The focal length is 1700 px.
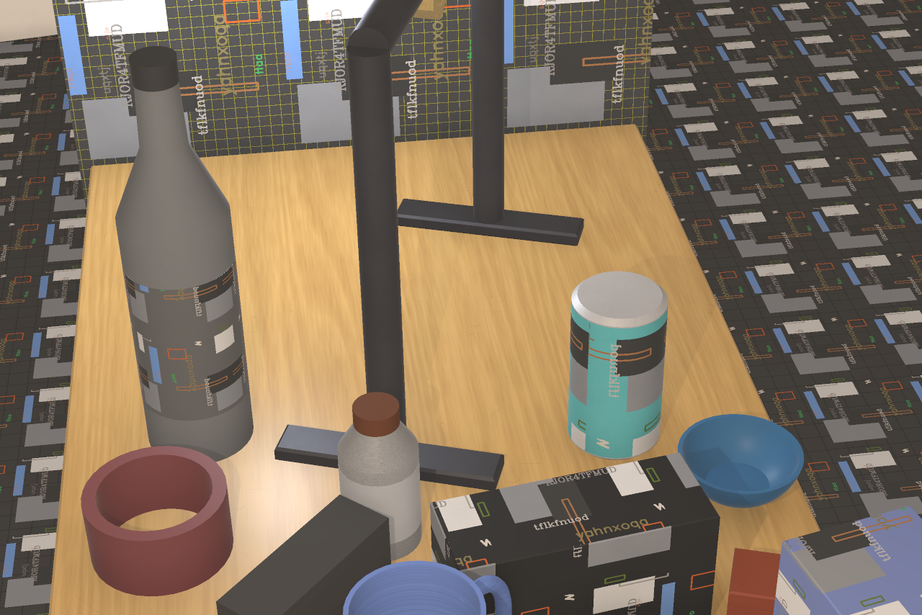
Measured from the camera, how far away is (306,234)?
1.461m

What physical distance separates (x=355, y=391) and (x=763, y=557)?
1.167 feet

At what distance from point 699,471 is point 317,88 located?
0.565 m

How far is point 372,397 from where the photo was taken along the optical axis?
1.092m

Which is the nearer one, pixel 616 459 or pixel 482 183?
pixel 616 459

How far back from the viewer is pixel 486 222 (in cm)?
144.7

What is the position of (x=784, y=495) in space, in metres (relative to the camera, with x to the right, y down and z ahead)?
(0.222, 0.129, 1.174)

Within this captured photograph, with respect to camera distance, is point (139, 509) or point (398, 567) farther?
point (139, 509)

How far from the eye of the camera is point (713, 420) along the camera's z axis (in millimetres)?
1194

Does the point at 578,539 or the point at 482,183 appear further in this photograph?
the point at 482,183

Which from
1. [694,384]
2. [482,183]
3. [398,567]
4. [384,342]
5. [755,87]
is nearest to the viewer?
[398,567]

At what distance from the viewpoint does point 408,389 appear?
127.8 centimetres

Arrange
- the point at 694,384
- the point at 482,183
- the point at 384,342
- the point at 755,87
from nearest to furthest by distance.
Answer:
1. the point at 384,342
2. the point at 694,384
3. the point at 482,183
4. the point at 755,87

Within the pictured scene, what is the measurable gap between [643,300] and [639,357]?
0.127 ft

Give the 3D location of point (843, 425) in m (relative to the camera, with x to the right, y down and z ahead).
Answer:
(0.607, 0.188, 2.703)

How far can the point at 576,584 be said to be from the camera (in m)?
1.020

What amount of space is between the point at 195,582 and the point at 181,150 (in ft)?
0.918

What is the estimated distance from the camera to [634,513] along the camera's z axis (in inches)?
40.39

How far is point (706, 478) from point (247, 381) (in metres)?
0.330

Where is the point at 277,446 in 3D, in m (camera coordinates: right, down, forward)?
(-0.130, 0.098, 1.207)

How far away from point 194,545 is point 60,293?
2038 millimetres

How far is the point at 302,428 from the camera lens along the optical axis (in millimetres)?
1223

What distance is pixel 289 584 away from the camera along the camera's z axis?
40.76 inches
